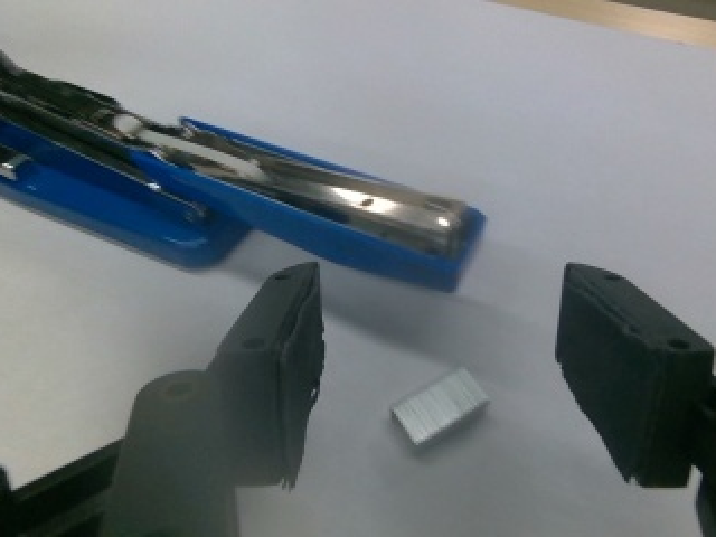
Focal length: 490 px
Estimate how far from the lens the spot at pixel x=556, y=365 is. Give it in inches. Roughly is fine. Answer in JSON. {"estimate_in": 6}
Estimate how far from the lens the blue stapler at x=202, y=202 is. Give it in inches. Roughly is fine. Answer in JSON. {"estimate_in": 6}
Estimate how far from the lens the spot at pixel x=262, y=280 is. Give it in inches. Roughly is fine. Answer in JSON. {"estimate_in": 7}
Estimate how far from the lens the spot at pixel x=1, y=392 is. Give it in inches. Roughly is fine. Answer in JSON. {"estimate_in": 6}
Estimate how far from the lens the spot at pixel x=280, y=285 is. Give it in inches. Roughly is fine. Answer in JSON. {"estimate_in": 3}
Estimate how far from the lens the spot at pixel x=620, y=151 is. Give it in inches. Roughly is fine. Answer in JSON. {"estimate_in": 8}
